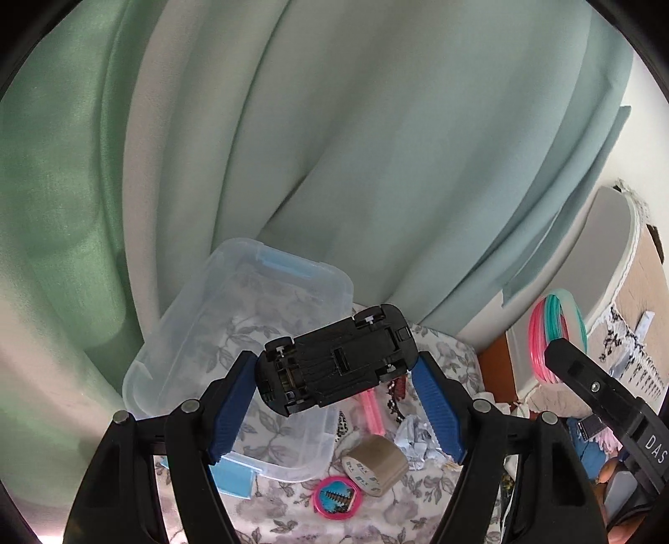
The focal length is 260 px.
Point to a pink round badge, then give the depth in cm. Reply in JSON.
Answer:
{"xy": [338, 498], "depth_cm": 27.2}

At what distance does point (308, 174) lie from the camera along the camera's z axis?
0.360 meters

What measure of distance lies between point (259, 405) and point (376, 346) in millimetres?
302

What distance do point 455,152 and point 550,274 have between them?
31.1cm

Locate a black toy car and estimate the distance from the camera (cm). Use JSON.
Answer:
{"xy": [337, 364], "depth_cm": 9.8}

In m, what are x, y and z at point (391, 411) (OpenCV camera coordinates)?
(0.103, 0.218, 0.409)

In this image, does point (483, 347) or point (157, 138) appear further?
point (483, 347)

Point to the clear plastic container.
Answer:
[201,335]

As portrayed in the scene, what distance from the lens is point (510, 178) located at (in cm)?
28.0

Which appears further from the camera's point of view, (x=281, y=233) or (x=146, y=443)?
(x=281, y=233)

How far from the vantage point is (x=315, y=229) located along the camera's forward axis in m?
0.417

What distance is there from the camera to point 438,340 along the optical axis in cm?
57.2

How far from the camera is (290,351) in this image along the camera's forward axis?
10.3 cm

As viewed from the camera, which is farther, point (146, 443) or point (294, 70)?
point (294, 70)

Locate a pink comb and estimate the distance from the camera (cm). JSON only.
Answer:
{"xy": [372, 412], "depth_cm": 37.9}

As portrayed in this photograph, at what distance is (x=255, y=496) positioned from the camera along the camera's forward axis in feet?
0.797

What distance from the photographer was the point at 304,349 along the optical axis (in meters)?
0.102

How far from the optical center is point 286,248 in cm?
46.3

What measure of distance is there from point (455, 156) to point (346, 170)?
0.153 meters

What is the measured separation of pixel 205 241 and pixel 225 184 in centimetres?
9.1

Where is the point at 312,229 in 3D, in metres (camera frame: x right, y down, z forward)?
(-0.035, -0.097, 0.419)
